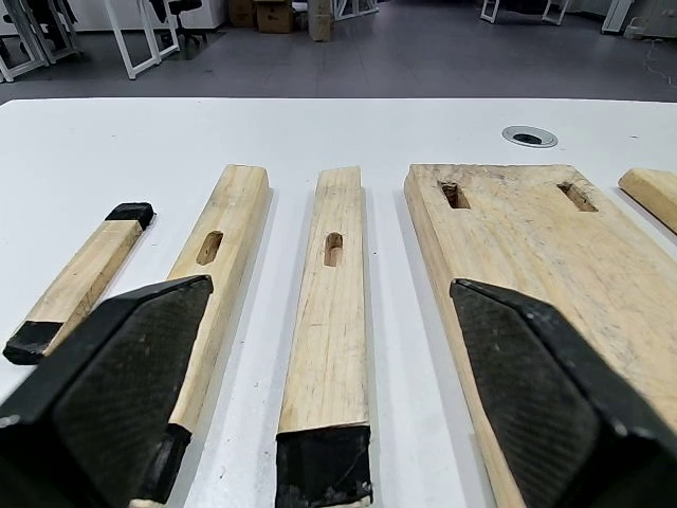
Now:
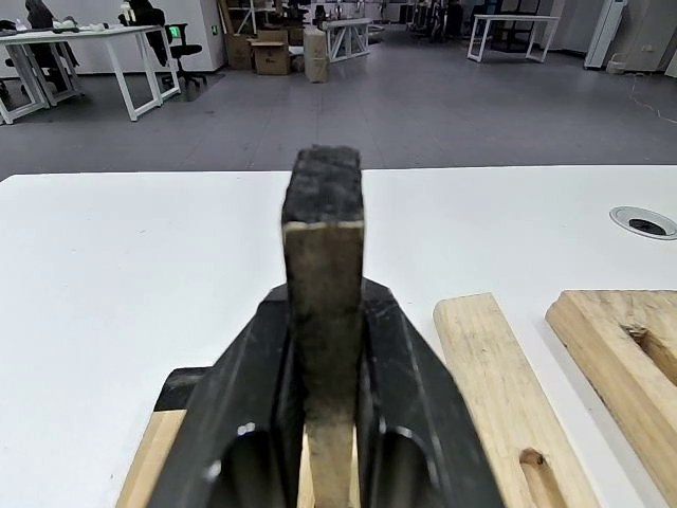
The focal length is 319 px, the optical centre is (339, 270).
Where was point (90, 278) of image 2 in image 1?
[72, 162]
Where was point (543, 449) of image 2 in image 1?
[343, 232]
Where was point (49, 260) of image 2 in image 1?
[42, 152]
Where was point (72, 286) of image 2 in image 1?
[58, 166]
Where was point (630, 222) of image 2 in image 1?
[515, 136]
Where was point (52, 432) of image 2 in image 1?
[40, 236]
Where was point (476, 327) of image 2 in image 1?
[336, 182]
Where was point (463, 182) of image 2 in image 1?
[392, 108]
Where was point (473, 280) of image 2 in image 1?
[363, 169]
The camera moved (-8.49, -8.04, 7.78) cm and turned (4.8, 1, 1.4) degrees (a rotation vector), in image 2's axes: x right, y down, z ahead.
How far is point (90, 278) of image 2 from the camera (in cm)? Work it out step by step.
In image 1: (72, 162)
Lens distortion: small
With the camera's turn undone = (72, 162) rotated by (-4.8, -1, -1.4) degrees = (67, 196)
Parallax in y = 196 − 278 = -82 px
Pixels from centre = 196 − 270 = -74 px
Depth = (focal length × move down − pixels from centre × move ahead) ÷ parallax = (319 × (-8.04) − (-74) × 7.78) ÷ (-82) = (-2564.76 − (-575.72)) ÷ (-82) = -1989.04 ÷ (-82) = 24.3 cm
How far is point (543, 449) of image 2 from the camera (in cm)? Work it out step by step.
In image 1: (343, 232)
Lens distortion: small
With the camera's turn undone = (343, 232) rotated by (-4.8, -1, -1.4) degrees = (337, 259)
Parallax in x = 337 − 543 = -206 px
Pixels from centre = 337 − 339 = -2 px
Depth = (focal length × move right − pixels from centre × move ahead) ÷ parallax = (319 × (-8.49) − (-2) × 7.78) ÷ (-206) = (-2708.31 − (-15.56)) ÷ (-206) = -2692.75 ÷ (-206) = 13.1 cm
